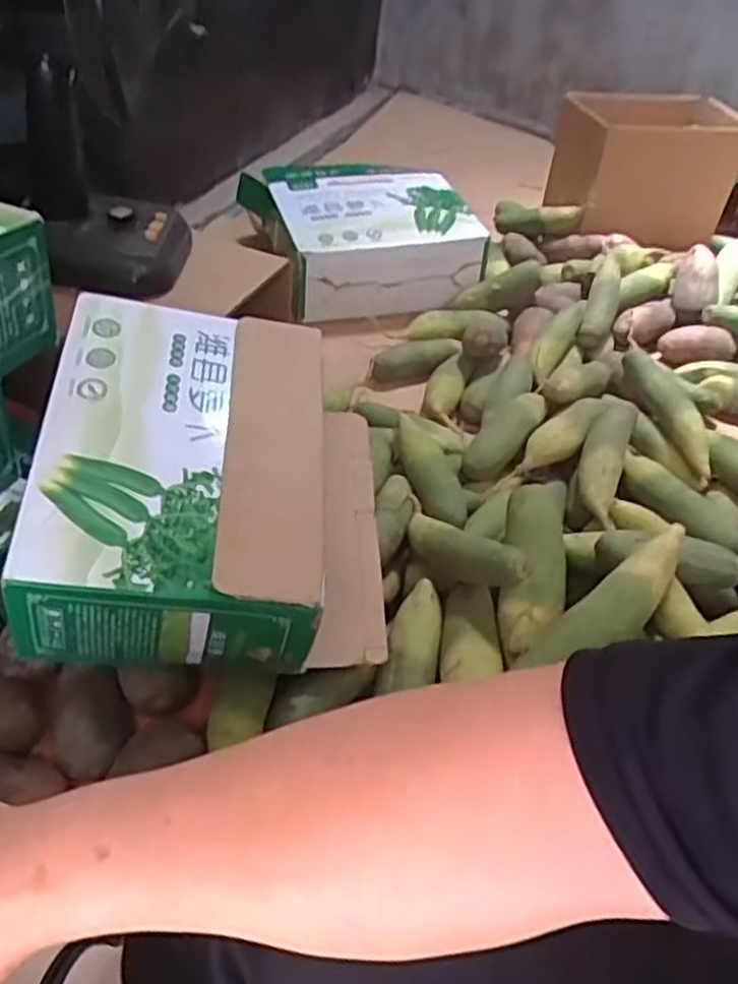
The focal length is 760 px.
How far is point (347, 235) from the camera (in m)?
1.421
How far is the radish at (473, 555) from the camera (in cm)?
84.9
